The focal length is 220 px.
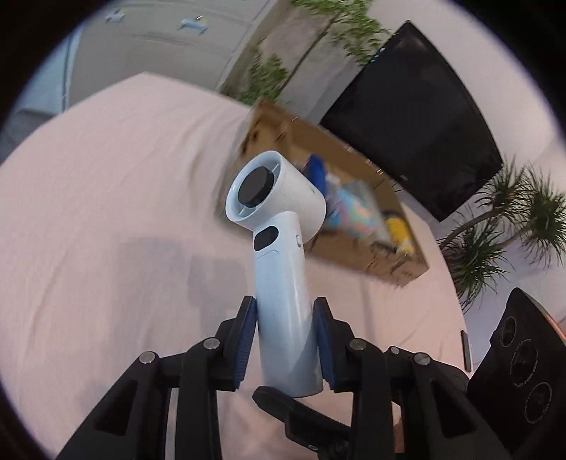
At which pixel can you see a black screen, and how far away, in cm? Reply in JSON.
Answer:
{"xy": [417, 117], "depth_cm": 75.8}

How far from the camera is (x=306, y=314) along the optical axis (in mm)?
111

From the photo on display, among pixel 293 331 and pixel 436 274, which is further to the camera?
pixel 436 274

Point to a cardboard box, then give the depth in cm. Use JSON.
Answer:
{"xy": [354, 226], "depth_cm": 32.7}

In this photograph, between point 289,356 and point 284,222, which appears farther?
point 284,222

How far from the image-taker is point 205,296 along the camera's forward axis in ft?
0.810

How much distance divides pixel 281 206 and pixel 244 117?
1.690 ft

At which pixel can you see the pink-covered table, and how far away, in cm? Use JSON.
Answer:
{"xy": [106, 212], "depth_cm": 22.5}

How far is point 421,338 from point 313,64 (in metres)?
1.213

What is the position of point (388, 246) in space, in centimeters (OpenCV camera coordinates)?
(18.0, 0.8, 34.4)

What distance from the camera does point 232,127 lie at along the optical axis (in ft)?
1.522

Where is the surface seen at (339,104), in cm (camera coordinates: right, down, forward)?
(24.1, -59.4, 78.7)

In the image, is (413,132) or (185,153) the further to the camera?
(413,132)

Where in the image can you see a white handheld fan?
(279,248)

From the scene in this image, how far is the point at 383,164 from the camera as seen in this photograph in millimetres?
984

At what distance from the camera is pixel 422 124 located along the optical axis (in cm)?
77.6

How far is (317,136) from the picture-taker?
1.696 feet

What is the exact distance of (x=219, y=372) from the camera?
68 mm

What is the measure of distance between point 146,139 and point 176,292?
30.1 centimetres

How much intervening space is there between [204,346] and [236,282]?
0.202 metres

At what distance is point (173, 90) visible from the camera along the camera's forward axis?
466 millimetres
